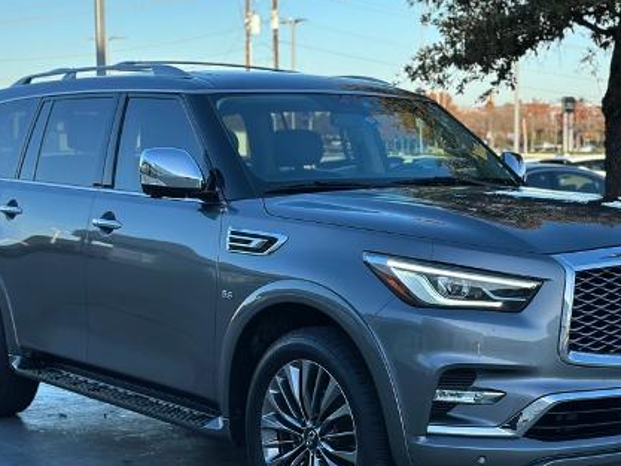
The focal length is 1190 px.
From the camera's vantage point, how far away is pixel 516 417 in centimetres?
423

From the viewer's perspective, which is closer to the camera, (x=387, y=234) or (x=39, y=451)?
(x=387, y=234)

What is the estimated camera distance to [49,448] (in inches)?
254

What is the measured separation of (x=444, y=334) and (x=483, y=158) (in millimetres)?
2190

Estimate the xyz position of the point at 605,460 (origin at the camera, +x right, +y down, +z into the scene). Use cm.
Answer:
(107, 82, 428)

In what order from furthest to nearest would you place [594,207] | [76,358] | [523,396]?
[76,358]
[594,207]
[523,396]

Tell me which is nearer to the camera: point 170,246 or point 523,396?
point 523,396

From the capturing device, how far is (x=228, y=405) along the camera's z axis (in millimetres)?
5177

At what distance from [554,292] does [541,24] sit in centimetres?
594

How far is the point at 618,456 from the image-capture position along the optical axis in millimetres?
4301

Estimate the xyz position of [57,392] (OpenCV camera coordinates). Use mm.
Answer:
(-1683, 1059, 7953)

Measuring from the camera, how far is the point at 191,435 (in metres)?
6.73

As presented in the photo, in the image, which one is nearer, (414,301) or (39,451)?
(414,301)

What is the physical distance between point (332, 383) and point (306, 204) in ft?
2.62

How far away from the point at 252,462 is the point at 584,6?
569 cm

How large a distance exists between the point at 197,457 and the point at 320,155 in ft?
5.90

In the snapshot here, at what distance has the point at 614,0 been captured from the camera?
942 centimetres

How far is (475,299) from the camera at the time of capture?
4307mm

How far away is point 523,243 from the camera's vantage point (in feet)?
14.3

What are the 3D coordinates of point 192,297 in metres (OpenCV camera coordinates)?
(-0.53, 0.29, 5.33)

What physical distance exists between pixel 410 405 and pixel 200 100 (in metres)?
2.02

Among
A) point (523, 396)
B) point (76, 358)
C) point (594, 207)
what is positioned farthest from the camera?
point (76, 358)

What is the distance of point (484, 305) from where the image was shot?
4290mm
